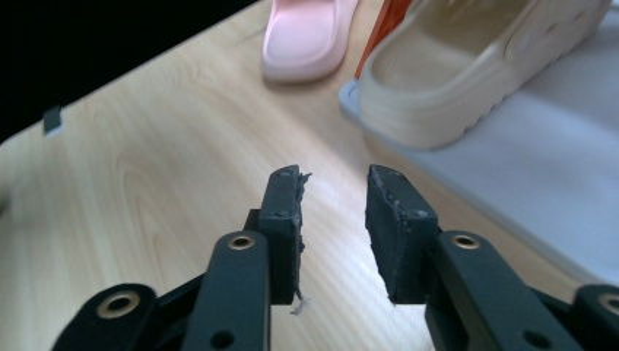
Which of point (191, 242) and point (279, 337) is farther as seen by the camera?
point (191, 242)

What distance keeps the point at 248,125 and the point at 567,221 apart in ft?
0.840

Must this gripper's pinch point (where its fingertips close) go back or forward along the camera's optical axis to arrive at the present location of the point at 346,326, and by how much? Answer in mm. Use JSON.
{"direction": "forward", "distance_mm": 76}

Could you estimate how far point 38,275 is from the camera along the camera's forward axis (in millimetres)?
253

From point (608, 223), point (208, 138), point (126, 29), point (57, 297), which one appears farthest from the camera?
point (126, 29)

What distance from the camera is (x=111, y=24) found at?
17.39 inches

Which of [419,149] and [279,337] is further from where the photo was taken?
[419,149]

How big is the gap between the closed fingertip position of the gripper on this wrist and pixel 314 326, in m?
0.116

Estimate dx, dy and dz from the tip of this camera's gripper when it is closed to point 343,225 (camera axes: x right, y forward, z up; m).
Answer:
(0.016, 0.114, -0.030)

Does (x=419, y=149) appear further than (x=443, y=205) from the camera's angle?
Yes

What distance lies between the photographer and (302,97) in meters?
0.317

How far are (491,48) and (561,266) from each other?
0.457 feet

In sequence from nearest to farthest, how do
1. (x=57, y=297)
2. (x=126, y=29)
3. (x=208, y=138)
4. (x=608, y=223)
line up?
(x=608, y=223) < (x=57, y=297) < (x=208, y=138) < (x=126, y=29)

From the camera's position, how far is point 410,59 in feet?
0.814

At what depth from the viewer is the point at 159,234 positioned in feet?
0.832

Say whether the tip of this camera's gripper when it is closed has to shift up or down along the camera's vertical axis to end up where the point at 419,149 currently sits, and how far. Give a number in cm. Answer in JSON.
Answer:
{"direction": "up", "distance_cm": 2.6}

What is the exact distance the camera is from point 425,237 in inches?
3.03

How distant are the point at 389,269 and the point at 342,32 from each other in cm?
30.6

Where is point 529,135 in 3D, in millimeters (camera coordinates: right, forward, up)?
(162, 231, 29)

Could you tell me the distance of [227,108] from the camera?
32.9cm

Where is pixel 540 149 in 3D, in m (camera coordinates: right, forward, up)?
(0.163, 0.221, 0.018)

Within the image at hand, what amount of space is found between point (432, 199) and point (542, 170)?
0.073 m

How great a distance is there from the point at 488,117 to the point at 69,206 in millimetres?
373

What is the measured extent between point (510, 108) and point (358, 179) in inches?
5.20

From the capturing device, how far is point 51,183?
0.316 metres

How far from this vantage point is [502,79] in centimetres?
22.7

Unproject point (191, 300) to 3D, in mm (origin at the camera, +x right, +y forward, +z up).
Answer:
(-25, 67, -27)
